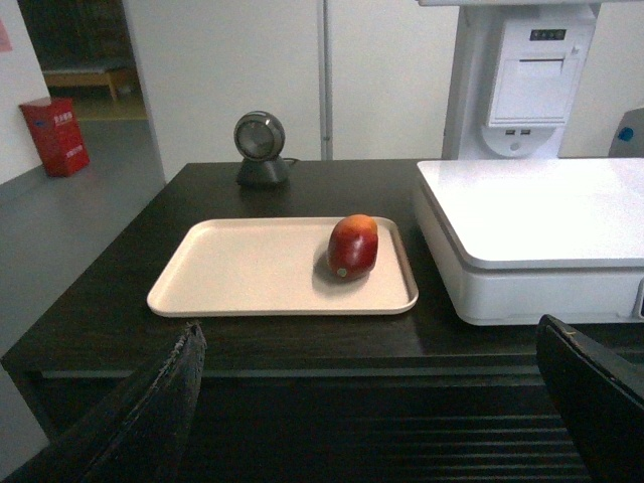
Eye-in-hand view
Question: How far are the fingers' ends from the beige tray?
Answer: 43.1 cm

